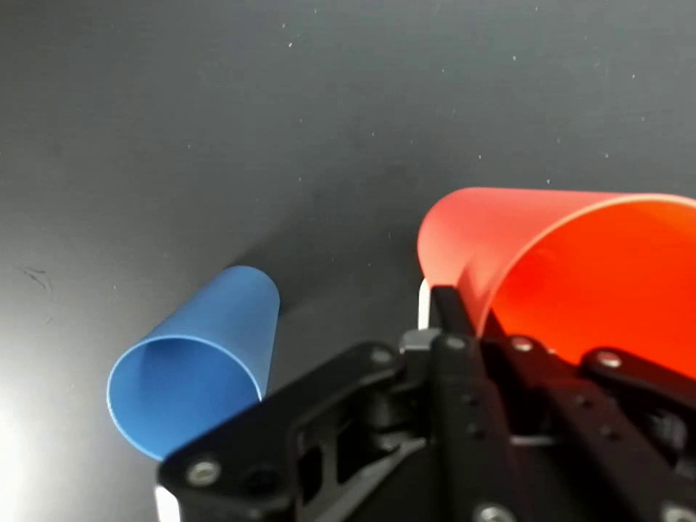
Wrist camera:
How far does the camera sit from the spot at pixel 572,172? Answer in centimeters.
40.0 centimeters
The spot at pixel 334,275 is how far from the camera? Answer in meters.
0.437 meters
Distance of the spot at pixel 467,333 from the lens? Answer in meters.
0.135 meters
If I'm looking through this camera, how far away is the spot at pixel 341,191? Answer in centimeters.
41.3 centimeters
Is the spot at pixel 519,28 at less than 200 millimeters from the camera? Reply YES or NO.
NO
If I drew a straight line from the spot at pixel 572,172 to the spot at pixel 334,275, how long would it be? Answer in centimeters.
20.1 centimeters
